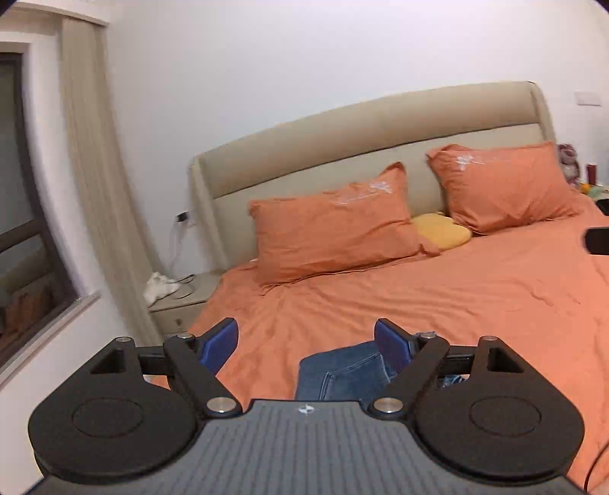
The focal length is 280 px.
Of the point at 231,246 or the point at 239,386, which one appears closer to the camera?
the point at 239,386

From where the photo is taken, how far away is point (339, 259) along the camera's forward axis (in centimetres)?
96.0

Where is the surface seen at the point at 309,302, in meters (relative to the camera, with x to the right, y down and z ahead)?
(0.019, 0.139, 0.856)

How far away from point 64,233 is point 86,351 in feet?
1.633

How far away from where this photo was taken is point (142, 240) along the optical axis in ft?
4.383

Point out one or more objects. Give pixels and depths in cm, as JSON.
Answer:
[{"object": "beige curtain", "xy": [99, 171], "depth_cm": 94.5}, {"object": "orange bed cover", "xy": [438, 297], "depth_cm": 68.1}, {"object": "folded blue denim pants", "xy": [345, 375], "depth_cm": 47.0}]

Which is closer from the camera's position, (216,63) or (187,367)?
(187,367)

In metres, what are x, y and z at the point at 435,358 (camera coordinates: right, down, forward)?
(0.043, 0.033, 0.081)

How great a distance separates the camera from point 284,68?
1059mm

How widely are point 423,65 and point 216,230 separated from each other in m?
1.244

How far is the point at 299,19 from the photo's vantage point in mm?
954

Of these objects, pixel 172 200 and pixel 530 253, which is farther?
pixel 172 200

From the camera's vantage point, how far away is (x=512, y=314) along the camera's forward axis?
0.509m

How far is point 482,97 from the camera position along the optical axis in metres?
0.932

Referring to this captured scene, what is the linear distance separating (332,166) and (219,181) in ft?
1.689

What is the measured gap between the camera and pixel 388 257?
929mm

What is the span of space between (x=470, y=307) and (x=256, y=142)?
1.050 m

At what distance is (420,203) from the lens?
42.62 inches
